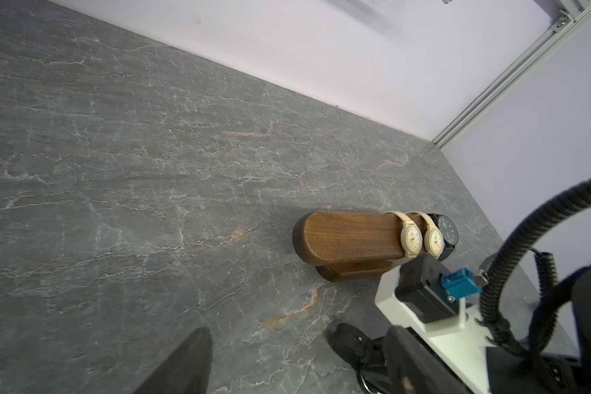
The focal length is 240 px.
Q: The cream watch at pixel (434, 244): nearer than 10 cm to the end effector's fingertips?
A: no
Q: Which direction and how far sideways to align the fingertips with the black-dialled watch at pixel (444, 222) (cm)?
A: right by 20.4 cm
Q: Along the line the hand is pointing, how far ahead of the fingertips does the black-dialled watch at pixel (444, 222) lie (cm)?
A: 21.4 cm
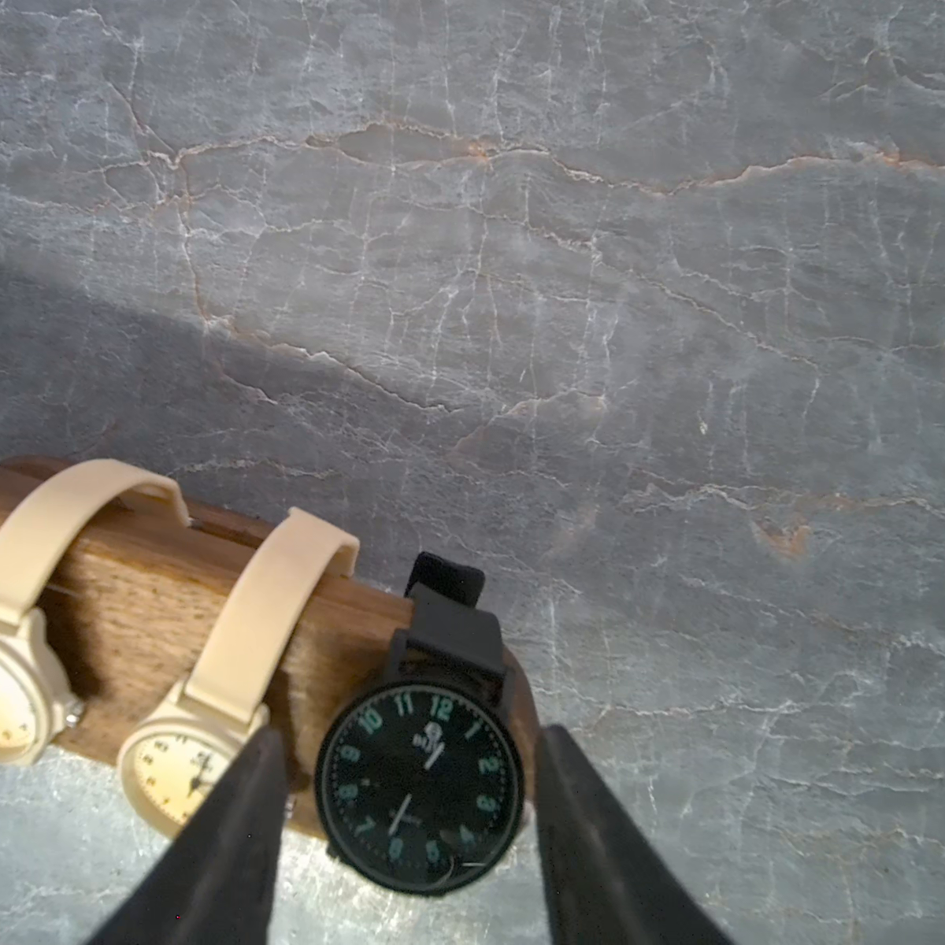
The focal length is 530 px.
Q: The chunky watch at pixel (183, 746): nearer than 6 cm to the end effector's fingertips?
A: yes
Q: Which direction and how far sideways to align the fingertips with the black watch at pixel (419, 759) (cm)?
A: right by 0.2 cm
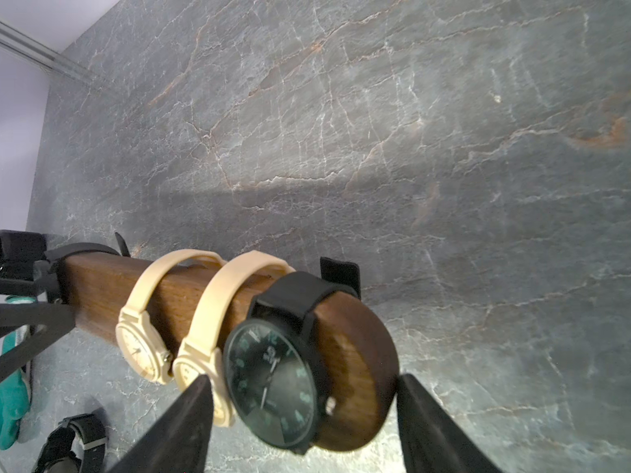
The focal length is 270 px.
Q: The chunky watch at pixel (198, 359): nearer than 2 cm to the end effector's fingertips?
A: no
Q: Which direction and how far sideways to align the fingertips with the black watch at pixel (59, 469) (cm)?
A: left by 26.1 cm
